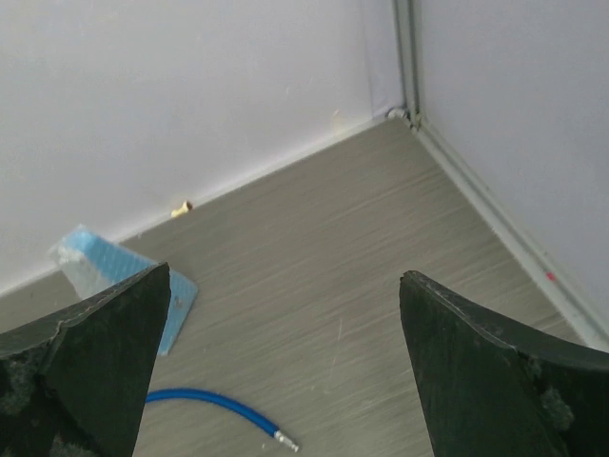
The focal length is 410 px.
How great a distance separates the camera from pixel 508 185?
545mm

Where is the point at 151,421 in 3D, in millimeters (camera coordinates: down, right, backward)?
(252, -200, -528)

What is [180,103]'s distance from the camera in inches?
24.08

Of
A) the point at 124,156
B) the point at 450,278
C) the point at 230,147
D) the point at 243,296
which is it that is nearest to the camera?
the point at 450,278

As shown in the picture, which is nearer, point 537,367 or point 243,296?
point 537,367

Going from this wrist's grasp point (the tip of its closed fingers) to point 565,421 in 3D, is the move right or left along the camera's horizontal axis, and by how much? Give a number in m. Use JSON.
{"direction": "right", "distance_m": 0.047}

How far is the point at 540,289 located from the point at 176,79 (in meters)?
0.55

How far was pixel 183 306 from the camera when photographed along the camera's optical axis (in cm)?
59.1

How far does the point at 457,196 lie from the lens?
601 millimetres

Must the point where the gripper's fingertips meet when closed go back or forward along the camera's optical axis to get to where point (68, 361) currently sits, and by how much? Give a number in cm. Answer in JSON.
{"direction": "back", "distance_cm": 6.9}

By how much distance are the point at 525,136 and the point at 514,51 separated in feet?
0.31

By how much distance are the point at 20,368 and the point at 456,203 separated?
1.950 feet

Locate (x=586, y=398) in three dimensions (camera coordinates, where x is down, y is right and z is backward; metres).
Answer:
(0.023, 0.038, -0.057)

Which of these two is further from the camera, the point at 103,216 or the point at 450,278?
the point at 103,216

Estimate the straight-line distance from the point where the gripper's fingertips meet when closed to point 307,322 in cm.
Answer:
41.5

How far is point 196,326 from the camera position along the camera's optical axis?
592 mm

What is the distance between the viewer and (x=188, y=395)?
53.2cm

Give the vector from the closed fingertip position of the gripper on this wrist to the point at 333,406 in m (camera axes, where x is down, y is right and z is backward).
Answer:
(0.191, 0.042, -0.333)

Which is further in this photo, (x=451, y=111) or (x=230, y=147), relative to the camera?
(x=230, y=147)

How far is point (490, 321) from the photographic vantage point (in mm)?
96

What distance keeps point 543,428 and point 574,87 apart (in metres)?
0.40

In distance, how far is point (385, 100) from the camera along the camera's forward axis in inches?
28.88

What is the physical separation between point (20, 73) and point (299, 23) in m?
0.38

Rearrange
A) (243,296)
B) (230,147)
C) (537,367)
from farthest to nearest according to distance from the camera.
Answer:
(230,147)
(243,296)
(537,367)

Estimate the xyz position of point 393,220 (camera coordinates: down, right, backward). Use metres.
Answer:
(-0.012, 0.129, -0.606)

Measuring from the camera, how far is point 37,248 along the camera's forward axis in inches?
28.10

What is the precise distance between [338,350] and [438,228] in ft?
0.71
